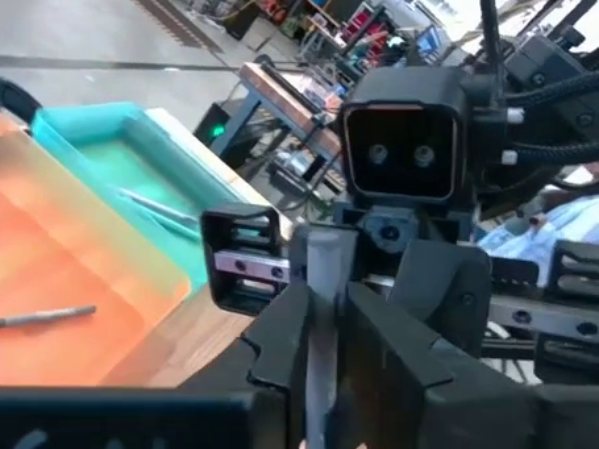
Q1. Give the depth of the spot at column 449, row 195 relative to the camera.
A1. 16.5 cm

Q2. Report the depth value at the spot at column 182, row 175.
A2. 63.7 cm

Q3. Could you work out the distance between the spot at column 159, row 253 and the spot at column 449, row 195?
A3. 31.0 cm

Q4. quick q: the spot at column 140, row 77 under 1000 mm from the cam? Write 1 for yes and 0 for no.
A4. 0

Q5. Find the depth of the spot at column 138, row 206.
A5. 54.0 cm

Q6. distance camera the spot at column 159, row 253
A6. 40.6 cm

